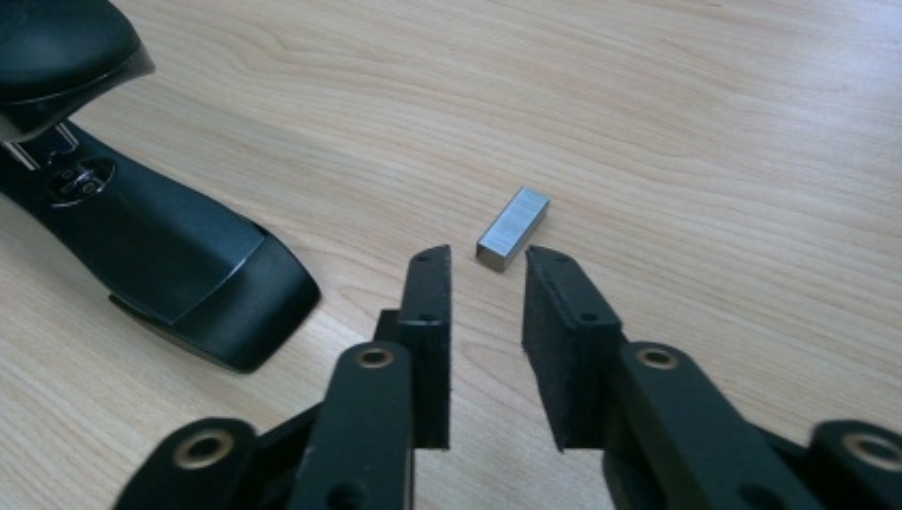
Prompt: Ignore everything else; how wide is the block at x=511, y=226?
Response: ~14 mm

